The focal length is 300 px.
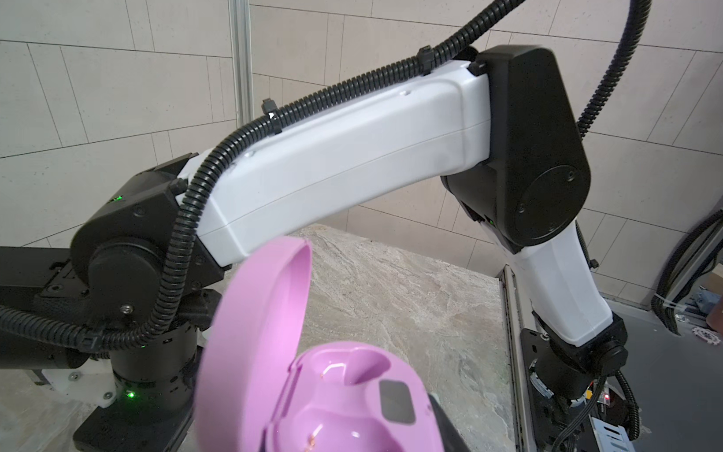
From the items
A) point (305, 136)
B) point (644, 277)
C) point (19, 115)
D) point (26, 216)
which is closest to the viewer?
point (305, 136)

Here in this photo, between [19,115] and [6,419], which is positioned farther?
[19,115]

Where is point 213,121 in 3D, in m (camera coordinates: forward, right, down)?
(0.717, -0.361, -0.236)

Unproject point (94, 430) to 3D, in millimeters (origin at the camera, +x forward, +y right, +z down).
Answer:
(231, -218, 156)

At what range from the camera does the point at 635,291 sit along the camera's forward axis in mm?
644

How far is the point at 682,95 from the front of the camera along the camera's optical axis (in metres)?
0.51

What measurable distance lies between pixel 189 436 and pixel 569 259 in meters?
0.41

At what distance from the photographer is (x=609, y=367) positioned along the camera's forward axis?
35.9cm

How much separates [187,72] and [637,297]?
1061 mm

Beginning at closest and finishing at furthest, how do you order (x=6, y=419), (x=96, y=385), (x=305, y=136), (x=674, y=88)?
(x=305, y=136), (x=96, y=385), (x=6, y=419), (x=674, y=88)

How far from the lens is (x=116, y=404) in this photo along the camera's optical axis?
239 mm

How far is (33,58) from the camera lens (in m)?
0.41

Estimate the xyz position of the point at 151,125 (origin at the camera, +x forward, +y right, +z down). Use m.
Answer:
(0.582, -0.415, -0.185)

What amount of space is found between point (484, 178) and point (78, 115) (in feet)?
2.02

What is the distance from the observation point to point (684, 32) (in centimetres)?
47.9

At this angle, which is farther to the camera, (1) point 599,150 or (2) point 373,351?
(1) point 599,150

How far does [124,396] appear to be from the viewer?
0.23 metres

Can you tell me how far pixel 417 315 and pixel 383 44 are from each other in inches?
20.24

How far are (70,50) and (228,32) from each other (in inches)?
12.75

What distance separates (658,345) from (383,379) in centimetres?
71.9

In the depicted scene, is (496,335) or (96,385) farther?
(496,335)

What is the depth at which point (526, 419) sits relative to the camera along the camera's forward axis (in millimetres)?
385

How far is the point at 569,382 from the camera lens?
38.9 cm
